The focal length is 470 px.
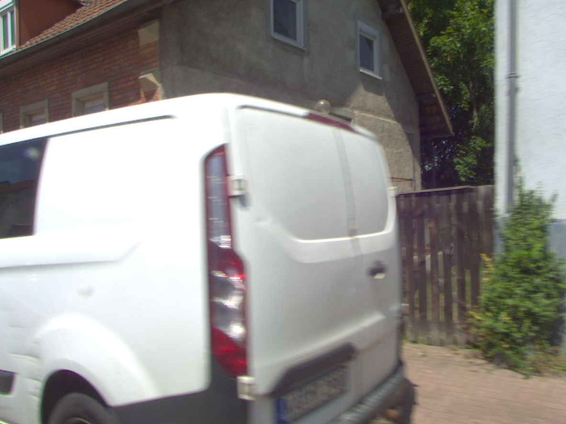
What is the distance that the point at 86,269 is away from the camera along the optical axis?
2.20 m

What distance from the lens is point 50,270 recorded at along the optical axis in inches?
92.8

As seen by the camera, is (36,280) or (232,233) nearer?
(232,233)

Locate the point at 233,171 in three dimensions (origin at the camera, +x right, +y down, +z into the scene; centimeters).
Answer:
(-20, -16, 201)

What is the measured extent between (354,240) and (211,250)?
0.82 meters

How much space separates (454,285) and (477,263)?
1.08ft

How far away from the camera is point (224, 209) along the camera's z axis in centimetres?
192

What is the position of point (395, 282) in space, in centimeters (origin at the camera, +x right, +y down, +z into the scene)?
(68, 40, 275)

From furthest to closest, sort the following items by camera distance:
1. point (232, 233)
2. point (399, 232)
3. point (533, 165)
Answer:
point (533, 165)
point (399, 232)
point (232, 233)

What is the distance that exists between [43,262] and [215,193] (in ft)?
3.42

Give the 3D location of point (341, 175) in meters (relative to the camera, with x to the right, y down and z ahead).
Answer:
(0.30, -0.18, 2.38)

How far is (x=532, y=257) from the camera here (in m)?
4.00

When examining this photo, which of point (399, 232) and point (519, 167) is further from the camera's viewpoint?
point (519, 167)

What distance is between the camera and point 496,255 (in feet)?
14.5

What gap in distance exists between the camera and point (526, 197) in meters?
4.28

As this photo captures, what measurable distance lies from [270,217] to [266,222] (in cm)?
4

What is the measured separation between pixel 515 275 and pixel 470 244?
66 cm

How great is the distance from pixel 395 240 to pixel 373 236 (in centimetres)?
33

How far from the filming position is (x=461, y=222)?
476cm

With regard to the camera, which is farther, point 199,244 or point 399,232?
point 399,232

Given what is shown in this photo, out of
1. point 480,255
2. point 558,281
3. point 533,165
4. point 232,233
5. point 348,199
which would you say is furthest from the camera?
point 480,255

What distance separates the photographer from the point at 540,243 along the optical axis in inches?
162

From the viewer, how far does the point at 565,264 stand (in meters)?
3.82
